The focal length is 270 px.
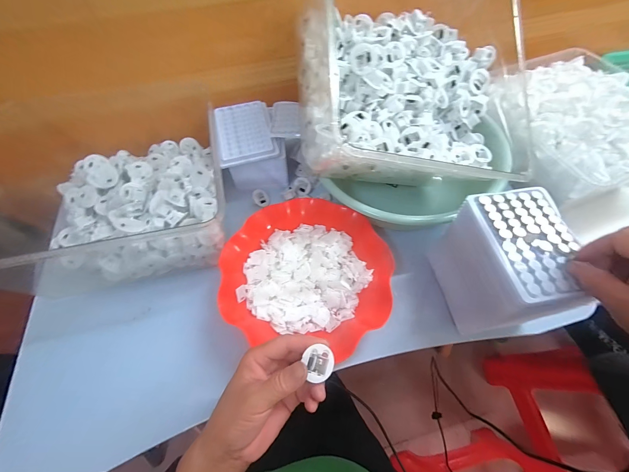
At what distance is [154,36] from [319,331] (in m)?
0.529

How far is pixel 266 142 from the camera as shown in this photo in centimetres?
43.8

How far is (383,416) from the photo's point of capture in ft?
3.126

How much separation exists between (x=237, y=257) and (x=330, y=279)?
139mm

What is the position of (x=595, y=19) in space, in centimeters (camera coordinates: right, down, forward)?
(127.0, -97.9, 121.8)

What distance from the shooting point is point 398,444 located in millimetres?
876

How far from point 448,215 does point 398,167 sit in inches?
3.58

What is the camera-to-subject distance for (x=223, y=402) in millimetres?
243

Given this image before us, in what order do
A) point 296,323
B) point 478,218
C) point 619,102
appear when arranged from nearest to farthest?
1. point 478,218
2. point 296,323
3. point 619,102

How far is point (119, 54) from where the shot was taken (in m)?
0.438

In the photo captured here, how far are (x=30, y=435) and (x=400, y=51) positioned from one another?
672mm

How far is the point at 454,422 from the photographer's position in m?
0.865

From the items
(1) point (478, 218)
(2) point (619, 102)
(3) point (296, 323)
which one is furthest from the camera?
(2) point (619, 102)

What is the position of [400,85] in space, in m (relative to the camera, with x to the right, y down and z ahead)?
(0.119, -0.209, 0.376)

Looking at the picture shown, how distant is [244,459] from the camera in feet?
0.778

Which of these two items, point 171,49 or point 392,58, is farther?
point 171,49

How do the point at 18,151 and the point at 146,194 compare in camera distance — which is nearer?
the point at 146,194

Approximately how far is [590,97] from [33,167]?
1.003 metres

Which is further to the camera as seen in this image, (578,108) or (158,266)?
(578,108)

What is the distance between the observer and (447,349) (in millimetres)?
957

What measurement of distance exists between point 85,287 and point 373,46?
0.521m

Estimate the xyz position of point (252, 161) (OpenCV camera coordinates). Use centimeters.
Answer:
(-10.1, -12.1, 43.6)

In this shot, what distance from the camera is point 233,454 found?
23.0 cm
